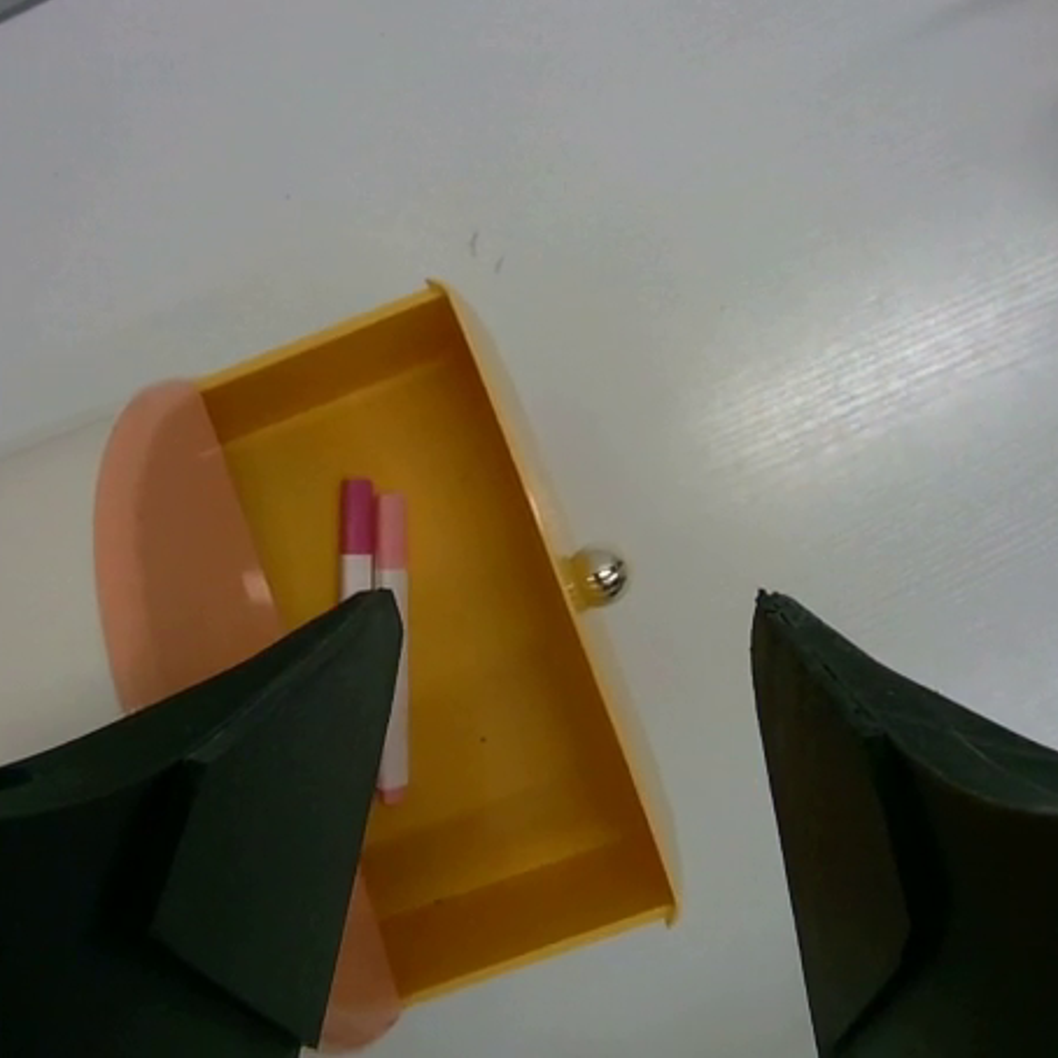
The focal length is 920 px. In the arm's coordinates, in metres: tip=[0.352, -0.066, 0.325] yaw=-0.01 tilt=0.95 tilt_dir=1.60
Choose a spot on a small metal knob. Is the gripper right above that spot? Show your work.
Small metal knob: at (602, 574)
Going straight down, the gripper lands at: (613, 587)
Error right in the image ≈ -0.004 m
Error up in the image ≈ 0.005 m
Image right, in the arm's axes = (cos(yaw), sin(yaw)) = (cos(-0.01), sin(-0.01)) = (1.000, -0.010)
Image up, in the arm's axes = (-sin(yaw), cos(yaw)) = (0.010, 1.000)
Move = error right × image right + error up × image up = -0.004 × (1.000, -0.010) + 0.005 × (0.010, 1.000) = (-0.004, 0.005) m
Goal = tip + move = (0.352, -0.066) + (-0.004, 0.005) = (0.348, -0.061) m
Length of the move = √((-0.004)² + 0.005²) = 0.006 m
Lined up (within 0.02 m)? 0.006 < 0.02, so yes
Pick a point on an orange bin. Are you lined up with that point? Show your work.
Orange bin: at (518, 854)
Going straight down, the gripper lands at: (613, 587)
Error right in the image ≈ -0.041 m
Error up in the image ≈ -0.106 m
Image right, in the arm's axes = (cos(yaw), sin(yaw)) = (cos(-0.01), sin(-0.01)) = (1.000, -0.010)
Image up, in the arm's axes = (-sin(yaw), cos(yaw)) = (0.010, 1.000)
Move = error right × image right + error up × image up = -0.041 × (1.000, -0.010) + (-0.106) × (0.010, 1.000) = (-0.042, -0.106) m
Goal = tip + move = (0.352, -0.066) + (-0.042, -0.106) = (0.310, -0.172) m
Length of the move = √((-0.042)² + (-0.106)²) = 0.114 m
Lined up (within 0.02 m)? 0.114 ≥ 0.02, so no
